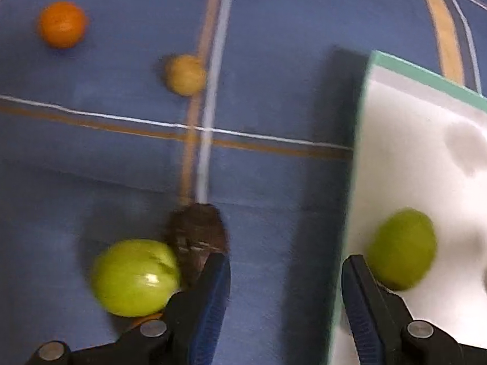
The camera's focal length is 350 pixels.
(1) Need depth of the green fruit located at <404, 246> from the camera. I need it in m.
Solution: 0.179 meters
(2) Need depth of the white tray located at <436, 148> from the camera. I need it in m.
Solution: 0.248 meters
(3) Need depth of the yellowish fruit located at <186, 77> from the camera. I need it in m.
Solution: 0.197 meters
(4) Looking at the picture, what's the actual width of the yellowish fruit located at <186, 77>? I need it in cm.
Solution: 2.5 centimeters
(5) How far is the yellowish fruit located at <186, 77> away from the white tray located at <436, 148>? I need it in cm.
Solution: 18.6 centimeters
